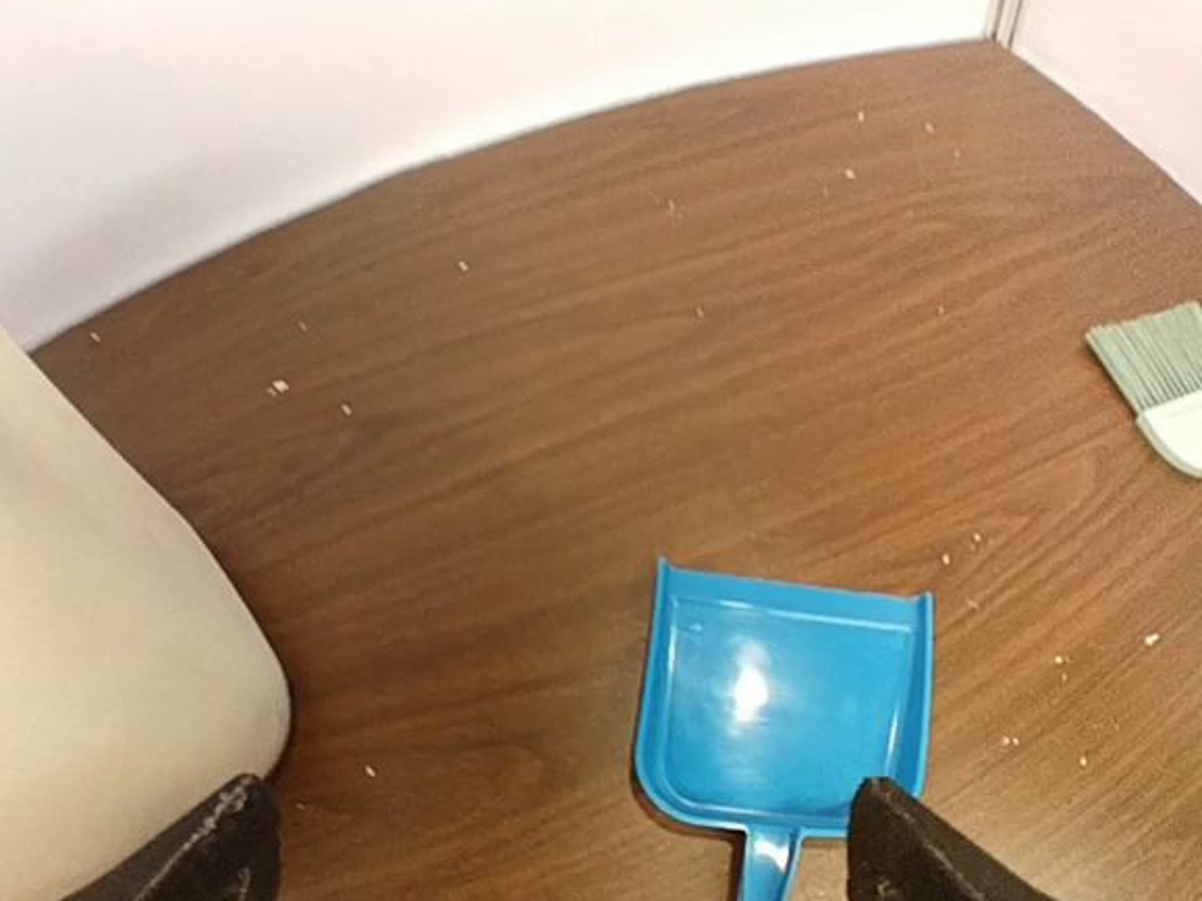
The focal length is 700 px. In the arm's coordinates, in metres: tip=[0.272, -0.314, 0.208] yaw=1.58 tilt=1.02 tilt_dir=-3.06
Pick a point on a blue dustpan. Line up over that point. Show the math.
Blue dustpan: at (787, 698)
Where the gripper would land: (617, 858)
Error right in the image ≈ 0.075 m
Error up in the image ≈ 0.063 m
Image right, in the arm's axes = (cos(yaw), sin(yaw)) = (cos(1.58), sin(1.58)) = (-0.009, 1.000)
Image up, in the arm's axes = (-sin(yaw), cos(yaw)) = (-1.000, -0.009)
Move = error right · image right + error up · image up = 0.075 · (-0.009, 1.000) + 0.063 · (-1.000, -0.009) = (-0.064, 0.074) m
New position = tip + move = (0.272, -0.314) + (-0.064, 0.074) = (0.208, -0.240) m
Distance to move = √((-0.064)² + 0.074²) = 0.098 m
Lined up before moving (within 0.02 m)? 0.098 ≥ 0.02, so no
